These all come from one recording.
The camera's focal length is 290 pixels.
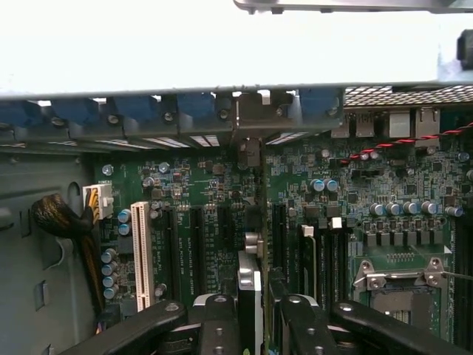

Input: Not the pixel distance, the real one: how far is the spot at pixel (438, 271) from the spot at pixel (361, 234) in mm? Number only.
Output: 68
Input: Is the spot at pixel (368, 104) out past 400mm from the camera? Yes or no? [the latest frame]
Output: No.
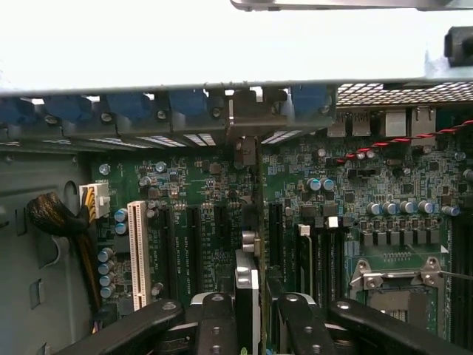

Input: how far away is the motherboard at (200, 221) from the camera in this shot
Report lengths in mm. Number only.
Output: 220
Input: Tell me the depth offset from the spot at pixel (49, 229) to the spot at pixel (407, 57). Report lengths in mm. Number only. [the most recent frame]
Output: -85
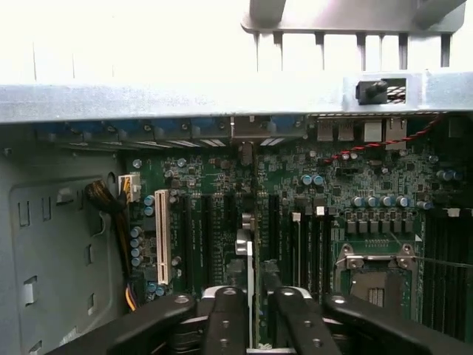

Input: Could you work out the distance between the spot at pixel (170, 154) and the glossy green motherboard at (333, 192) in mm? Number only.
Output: 153
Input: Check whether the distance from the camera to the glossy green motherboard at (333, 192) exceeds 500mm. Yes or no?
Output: No.
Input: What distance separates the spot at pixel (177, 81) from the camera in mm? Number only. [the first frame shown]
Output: 67
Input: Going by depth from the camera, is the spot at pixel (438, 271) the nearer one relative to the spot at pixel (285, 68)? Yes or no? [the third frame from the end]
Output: No.
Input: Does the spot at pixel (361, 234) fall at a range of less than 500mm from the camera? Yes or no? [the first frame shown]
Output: Yes.
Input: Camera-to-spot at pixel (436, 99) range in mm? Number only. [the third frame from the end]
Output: 175
